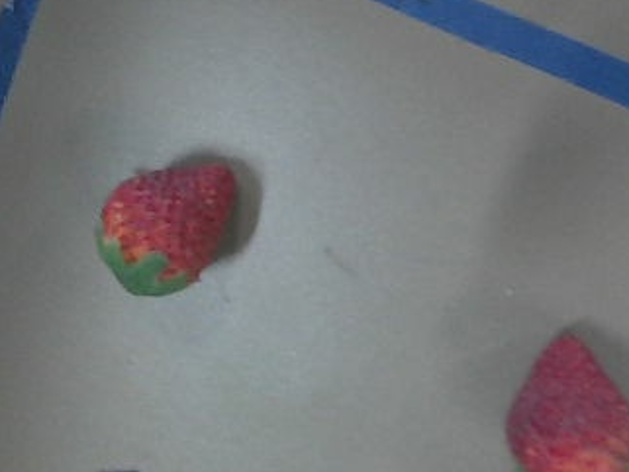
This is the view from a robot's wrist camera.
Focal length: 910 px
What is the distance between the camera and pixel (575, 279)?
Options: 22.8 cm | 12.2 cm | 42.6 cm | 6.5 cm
22.8 cm
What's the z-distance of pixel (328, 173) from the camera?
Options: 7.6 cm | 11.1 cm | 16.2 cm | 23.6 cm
23.6 cm
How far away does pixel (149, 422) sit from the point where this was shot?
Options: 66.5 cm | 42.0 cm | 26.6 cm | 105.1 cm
26.6 cm
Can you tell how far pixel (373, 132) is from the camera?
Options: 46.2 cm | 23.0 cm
23.0 cm
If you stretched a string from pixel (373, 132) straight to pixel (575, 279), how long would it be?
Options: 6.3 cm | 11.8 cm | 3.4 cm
6.3 cm
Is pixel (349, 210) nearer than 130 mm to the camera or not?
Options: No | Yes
No
